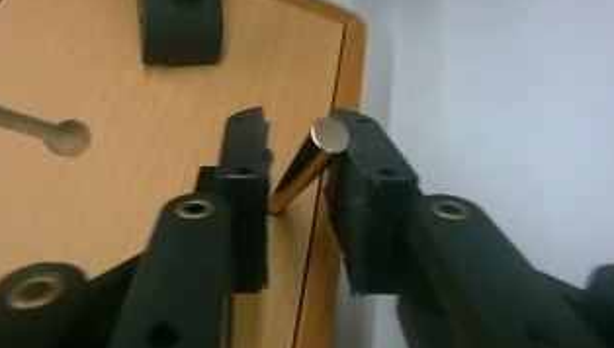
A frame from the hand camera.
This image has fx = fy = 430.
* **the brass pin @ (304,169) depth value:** 9 centimetres.
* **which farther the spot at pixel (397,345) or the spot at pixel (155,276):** The spot at pixel (397,345).
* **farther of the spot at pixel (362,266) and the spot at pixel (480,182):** The spot at pixel (480,182).
